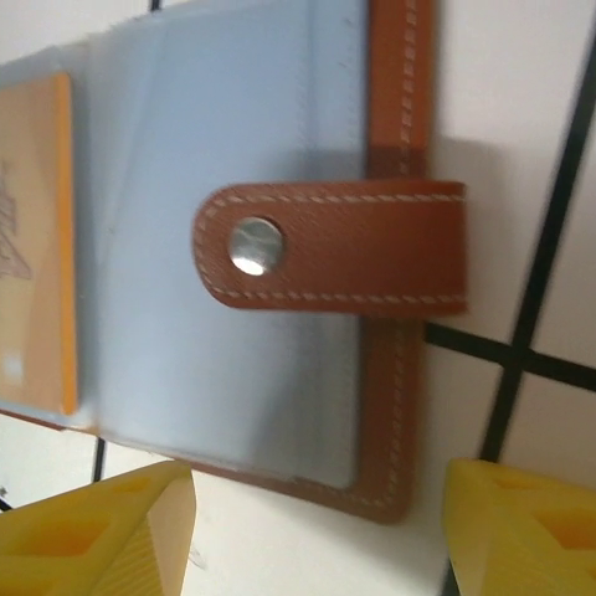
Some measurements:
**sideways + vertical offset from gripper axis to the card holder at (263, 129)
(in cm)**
left 1 cm, up 6 cm

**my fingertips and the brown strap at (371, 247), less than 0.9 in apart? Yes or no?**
no

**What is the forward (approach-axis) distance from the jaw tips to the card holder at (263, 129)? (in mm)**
approximately 30 mm

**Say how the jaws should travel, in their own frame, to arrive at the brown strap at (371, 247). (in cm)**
right 1 cm, up 5 cm, forward 1 cm

